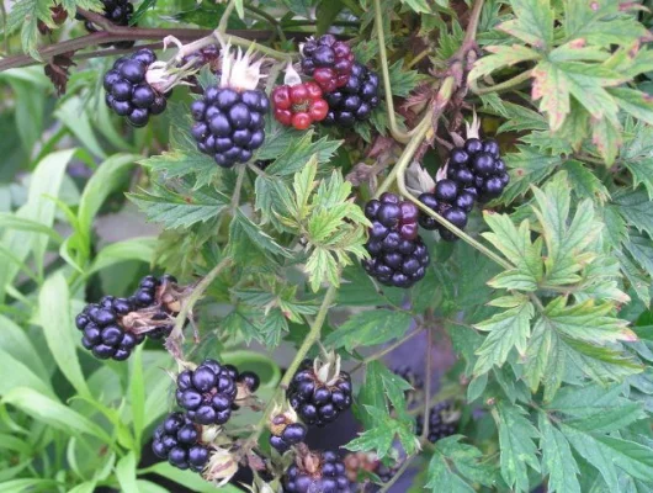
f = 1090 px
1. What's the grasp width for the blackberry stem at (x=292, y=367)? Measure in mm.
3
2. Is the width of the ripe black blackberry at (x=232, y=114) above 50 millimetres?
No
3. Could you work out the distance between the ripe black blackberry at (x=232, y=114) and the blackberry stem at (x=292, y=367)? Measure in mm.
84
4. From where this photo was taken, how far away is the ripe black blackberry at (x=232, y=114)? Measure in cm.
28.6
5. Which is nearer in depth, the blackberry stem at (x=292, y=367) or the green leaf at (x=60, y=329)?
blackberry stem
